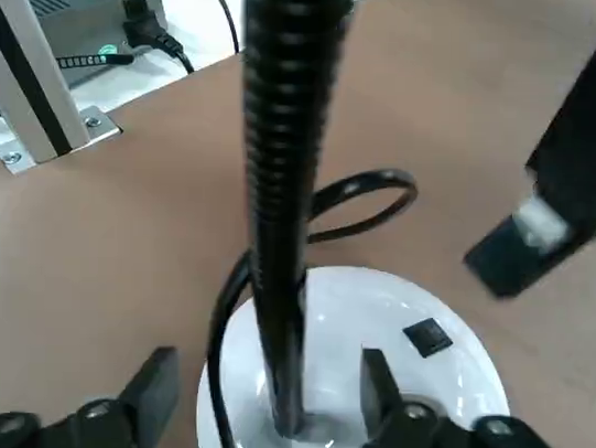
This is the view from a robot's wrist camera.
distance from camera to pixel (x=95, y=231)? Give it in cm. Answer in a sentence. Relative to the camera, pixel (x=95, y=231) sits at a depth of 26.7 centimetres.
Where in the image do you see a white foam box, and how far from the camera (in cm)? I don't see the white foam box anywhere in the frame.
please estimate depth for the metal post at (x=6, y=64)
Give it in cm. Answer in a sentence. In camera coordinates, the metal post at (x=6, y=64) has a depth of 25.1 centimetres.
